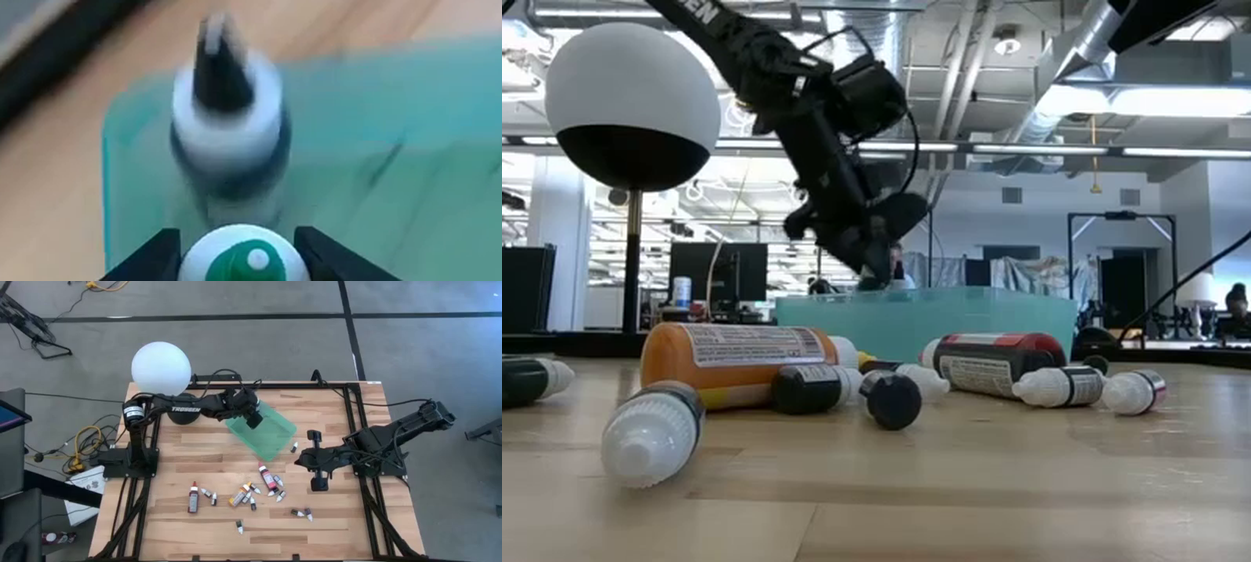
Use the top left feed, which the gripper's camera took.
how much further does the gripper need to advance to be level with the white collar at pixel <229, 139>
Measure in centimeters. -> Roughly 0.7 cm ahead of the tips.
